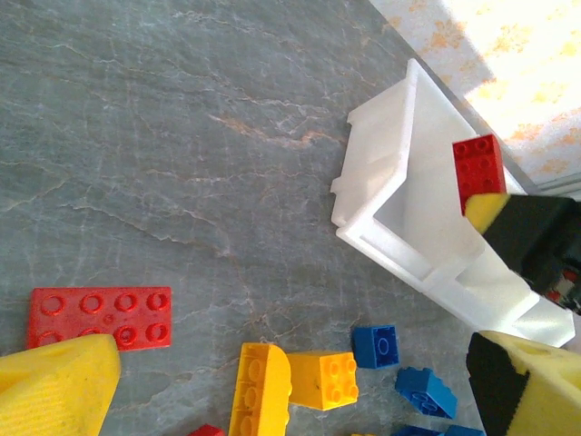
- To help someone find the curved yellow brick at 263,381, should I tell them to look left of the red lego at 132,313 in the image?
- no
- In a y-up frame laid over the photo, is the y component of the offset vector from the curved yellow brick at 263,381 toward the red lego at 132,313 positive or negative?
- positive
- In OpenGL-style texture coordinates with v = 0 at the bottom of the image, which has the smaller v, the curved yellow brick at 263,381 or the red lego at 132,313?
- the curved yellow brick
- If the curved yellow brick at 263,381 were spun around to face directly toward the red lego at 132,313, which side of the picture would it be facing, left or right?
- left
